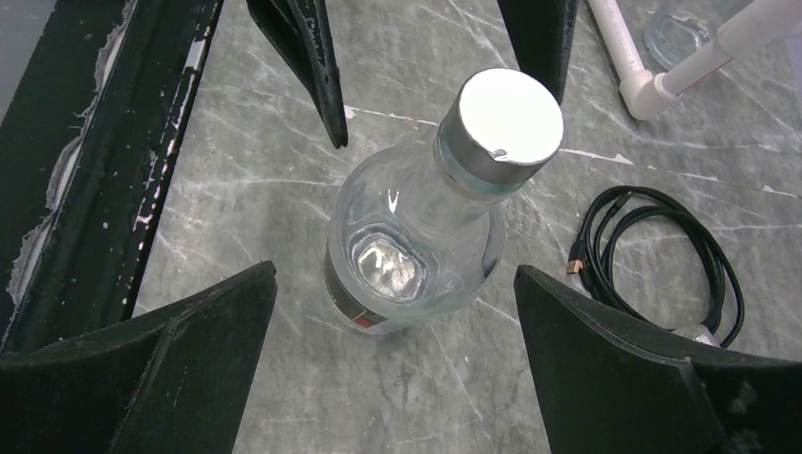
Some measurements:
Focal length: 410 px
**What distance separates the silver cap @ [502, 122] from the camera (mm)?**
114 mm

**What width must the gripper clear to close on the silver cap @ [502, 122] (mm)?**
31 mm

